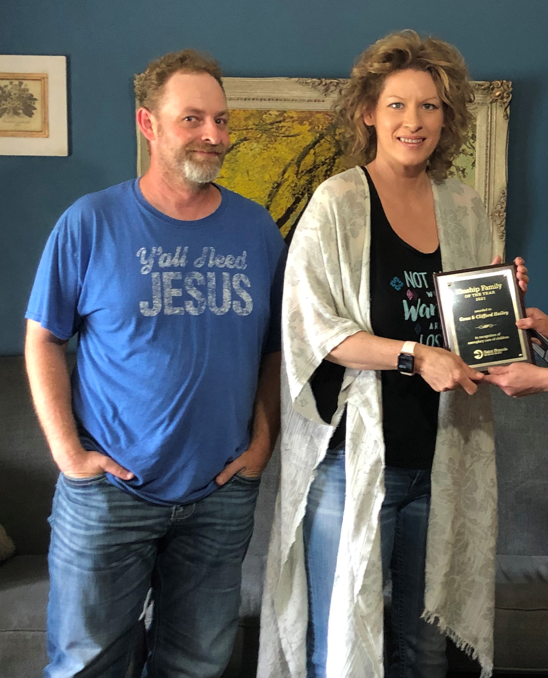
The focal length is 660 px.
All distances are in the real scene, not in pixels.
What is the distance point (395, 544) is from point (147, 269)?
2.68ft

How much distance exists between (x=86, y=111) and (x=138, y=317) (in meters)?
1.42

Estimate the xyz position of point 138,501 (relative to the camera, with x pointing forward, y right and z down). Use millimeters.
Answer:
(1349, -276, 332)

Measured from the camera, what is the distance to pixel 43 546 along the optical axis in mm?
2191

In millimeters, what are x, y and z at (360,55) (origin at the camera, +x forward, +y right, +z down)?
(1607, 210, -689)

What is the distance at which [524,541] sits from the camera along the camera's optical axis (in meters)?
2.23

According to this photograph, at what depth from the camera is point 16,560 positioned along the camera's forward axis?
2086 millimetres

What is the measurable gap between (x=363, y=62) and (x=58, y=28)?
4.67 ft

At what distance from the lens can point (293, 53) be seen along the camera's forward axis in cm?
241

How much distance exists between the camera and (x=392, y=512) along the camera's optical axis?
139 cm

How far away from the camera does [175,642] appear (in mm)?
1491

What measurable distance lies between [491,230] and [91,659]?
189 centimetres

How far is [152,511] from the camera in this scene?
4.44ft

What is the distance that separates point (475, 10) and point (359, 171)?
1.38 m

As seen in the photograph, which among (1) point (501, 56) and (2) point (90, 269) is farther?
(1) point (501, 56)

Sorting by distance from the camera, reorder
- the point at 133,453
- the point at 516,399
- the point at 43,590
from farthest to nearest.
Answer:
the point at 516,399
the point at 43,590
the point at 133,453

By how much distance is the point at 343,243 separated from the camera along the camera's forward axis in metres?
1.34

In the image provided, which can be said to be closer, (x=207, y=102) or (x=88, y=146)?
(x=207, y=102)

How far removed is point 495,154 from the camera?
7.91 feet

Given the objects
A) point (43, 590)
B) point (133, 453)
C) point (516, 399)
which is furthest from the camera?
point (516, 399)

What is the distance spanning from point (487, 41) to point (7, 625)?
2449 mm

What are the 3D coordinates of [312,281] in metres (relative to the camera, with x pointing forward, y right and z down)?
(1.35, 0.08, -0.12)

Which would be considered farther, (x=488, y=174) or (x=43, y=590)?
(x=488, y=174)
